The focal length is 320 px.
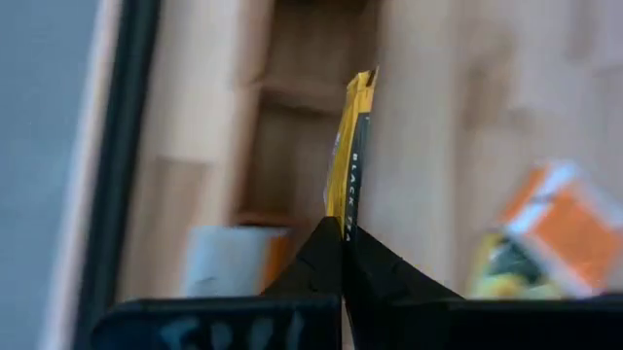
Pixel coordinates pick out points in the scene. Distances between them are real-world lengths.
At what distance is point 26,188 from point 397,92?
265 mm

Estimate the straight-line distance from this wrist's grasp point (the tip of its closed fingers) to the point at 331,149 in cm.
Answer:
12.6

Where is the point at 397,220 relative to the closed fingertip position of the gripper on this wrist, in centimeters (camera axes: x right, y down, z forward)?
(5.1, 1.2, 12.2)

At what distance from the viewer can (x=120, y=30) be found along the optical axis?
8.21 inches

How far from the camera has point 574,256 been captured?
22.7 cm

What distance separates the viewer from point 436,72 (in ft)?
0.79

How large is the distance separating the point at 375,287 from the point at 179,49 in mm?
225

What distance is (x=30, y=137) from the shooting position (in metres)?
0.21

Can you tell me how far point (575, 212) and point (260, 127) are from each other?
9.39 inches

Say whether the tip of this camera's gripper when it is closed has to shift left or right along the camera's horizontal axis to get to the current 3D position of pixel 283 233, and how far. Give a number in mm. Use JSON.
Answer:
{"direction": "left", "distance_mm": 31}

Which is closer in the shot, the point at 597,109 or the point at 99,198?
the point at 99,198

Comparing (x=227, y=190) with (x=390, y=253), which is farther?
(x=227, y=190)

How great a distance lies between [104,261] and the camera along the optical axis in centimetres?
19.8

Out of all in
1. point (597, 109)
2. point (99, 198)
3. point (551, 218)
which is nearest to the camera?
point (99, 198)

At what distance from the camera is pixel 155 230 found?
0.705 feet

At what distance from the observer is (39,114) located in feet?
0.69

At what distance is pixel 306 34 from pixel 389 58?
0.07 meters

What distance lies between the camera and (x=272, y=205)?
218 millimetres

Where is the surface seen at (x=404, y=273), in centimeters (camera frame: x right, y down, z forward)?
(2.0, 2.1, 6.9)

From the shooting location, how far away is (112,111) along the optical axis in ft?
0.67

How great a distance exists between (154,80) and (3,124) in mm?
101

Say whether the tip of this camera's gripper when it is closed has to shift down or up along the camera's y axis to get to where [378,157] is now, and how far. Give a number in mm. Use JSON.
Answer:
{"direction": "up", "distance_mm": 34}

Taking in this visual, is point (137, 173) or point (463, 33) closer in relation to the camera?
point (137, 173)

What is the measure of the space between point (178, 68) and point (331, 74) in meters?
0.11

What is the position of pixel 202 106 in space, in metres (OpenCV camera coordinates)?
(-0.079, -0.051, 0.223)

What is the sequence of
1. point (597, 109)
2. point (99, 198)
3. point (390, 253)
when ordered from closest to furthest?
point (390, 253) → point (99, 198) → point (597, 109)

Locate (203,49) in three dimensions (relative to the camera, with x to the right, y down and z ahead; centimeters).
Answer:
(-8.0, -9.3, 22.7)
